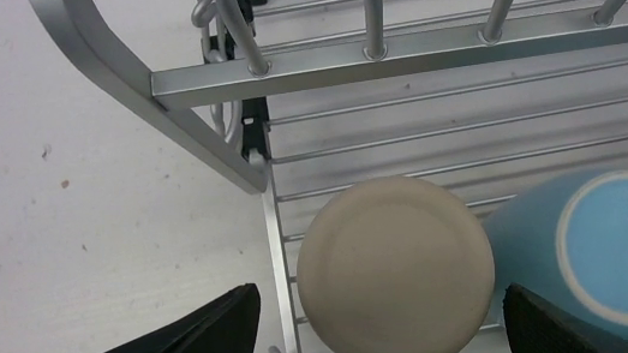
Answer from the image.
- What lateral offset do the fingertips have to make up to be aligned with the light blue mug? [centimetres] Roughly is fine. Just the number. Positive means right.
= 8
- How far in front of the end effector tip, along its axis, is the light blue mug? [centimetres] Roughly is fine. Just the number.
= 2
